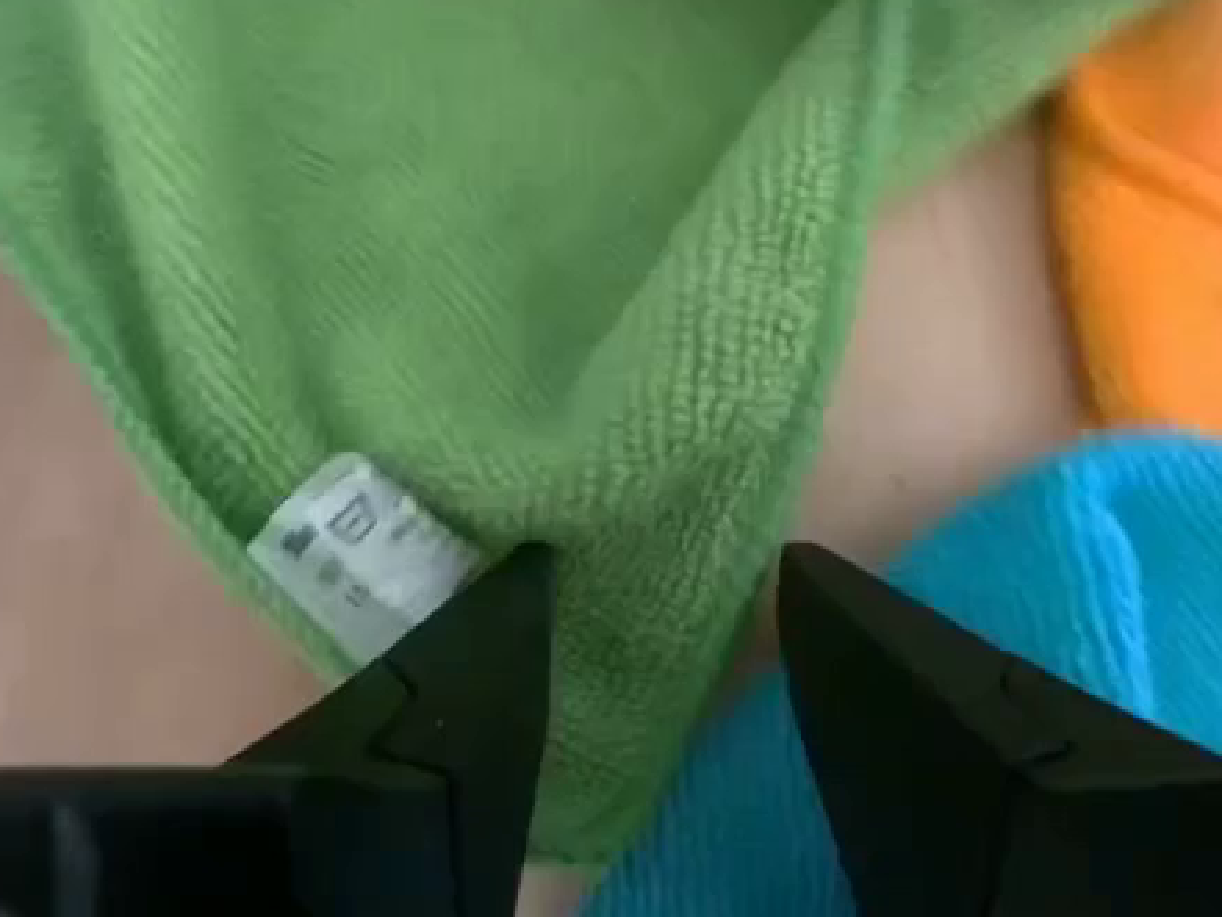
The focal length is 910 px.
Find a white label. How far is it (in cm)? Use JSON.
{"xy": [358, 558], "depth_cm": 10.2}
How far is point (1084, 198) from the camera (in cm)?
11.9
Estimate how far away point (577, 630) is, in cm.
10.5
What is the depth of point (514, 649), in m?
0.078
